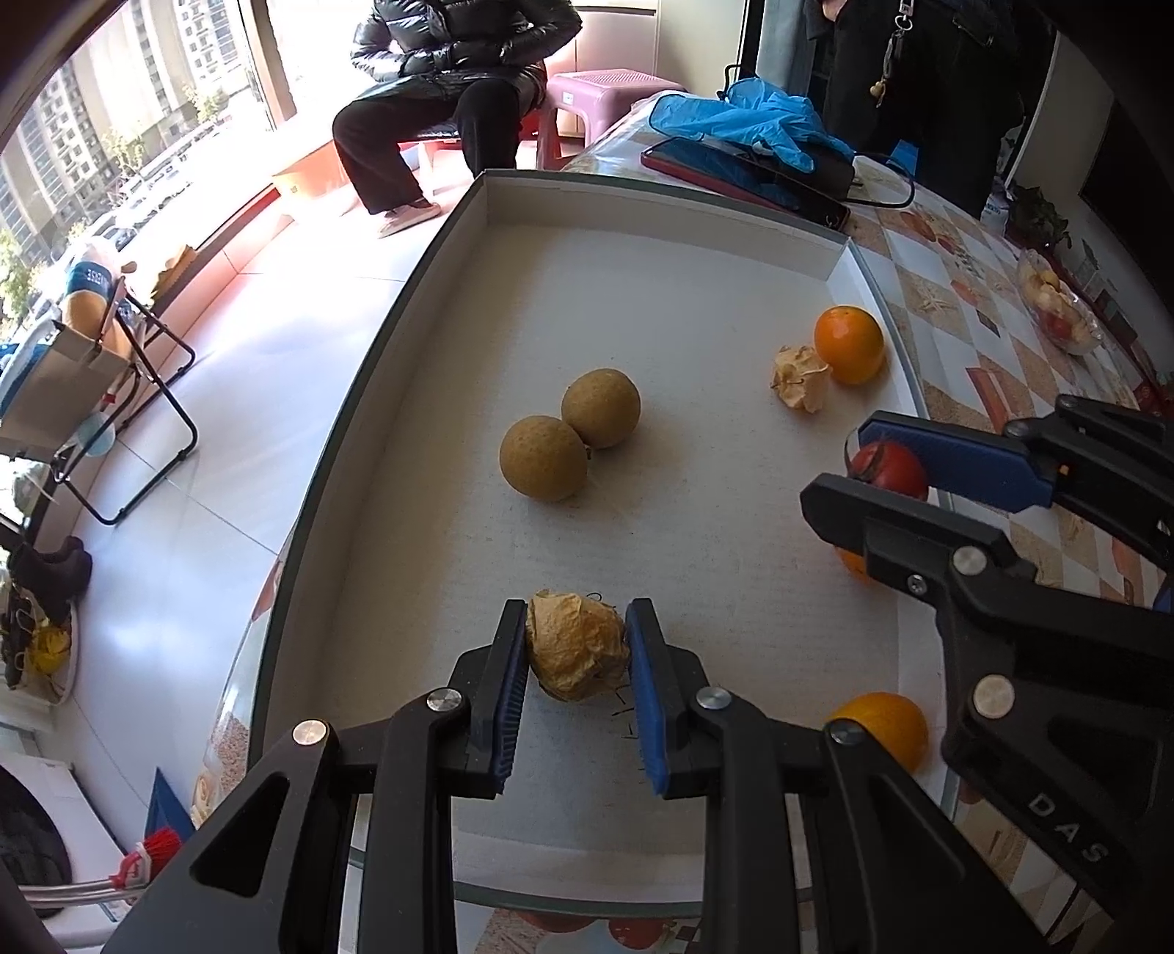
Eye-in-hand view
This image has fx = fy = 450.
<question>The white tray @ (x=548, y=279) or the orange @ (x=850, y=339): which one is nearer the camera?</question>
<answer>orange</answer>
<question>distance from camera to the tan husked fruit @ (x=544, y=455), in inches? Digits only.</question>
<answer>5.2</answer>
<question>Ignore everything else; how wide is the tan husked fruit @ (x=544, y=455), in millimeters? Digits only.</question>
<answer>27</answer>
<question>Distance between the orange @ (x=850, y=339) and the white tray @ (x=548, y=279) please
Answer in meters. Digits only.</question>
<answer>0.141</answer>
